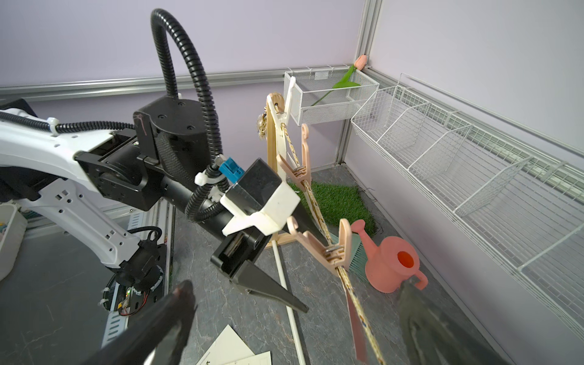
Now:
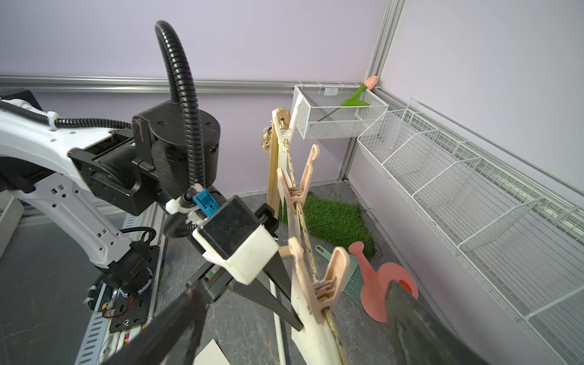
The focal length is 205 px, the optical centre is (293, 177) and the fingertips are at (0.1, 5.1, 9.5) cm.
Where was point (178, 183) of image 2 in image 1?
[185, 170]
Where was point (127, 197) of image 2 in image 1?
[136, 193]
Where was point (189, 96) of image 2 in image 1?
[200, 75]
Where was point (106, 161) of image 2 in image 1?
[112, 161]
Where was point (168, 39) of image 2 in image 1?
[171, 24]
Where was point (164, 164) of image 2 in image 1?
[170, 153]
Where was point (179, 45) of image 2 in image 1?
[183, 29]
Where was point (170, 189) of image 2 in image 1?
[178, 176]
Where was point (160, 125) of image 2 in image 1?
[160, 118]
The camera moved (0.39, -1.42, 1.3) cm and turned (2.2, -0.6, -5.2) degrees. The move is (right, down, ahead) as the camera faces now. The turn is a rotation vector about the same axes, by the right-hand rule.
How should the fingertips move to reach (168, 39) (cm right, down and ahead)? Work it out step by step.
In image 1: (171, 24)
Lens distortion: small, but non-square pixels can throw off triangulation
Estimated depth: about 11.8 cm
Right of the camera: about -7.2 cm
Down from the camera: about -7.4 cm
From the fingertips = (right, down, depth) - fingertips = (-7.2, -7.4, 11.8) - (0.1, 5.1, 9.5) = (-7.3, -12.5, 2.3) cm
If I closed now, would that point be between the fingertips? no
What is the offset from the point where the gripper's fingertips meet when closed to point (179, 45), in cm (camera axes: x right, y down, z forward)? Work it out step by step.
In image 1: (183, 29)
Lens distortion: small, but non-square pixels can throw off triangulation
Estimated depth: about 12.1 cm
Right of the camera: about -6.7 cm
Down from the camera: about -7.3 cm
From the fingertips = (right, down, depth) - fingertips = (-6.7, -7.3, 12.1) - (0.1, 5.1, 9.5) = (-6.8, -12.4, 2.6) cm
If I closed now, would that point be between the fingertips? no
